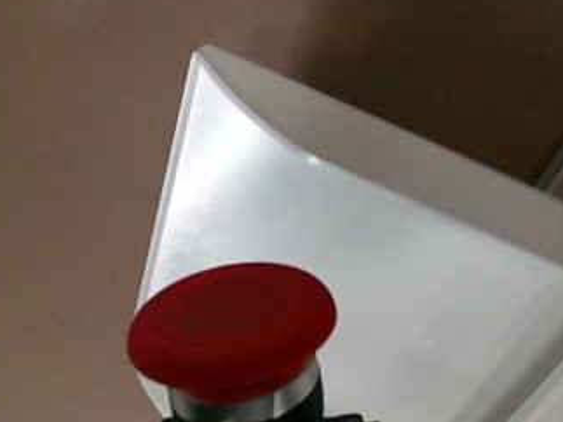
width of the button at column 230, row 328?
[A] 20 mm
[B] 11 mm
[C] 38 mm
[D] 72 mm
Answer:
[C] 38 mm
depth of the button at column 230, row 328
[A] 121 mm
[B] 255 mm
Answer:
[A] 121 mm
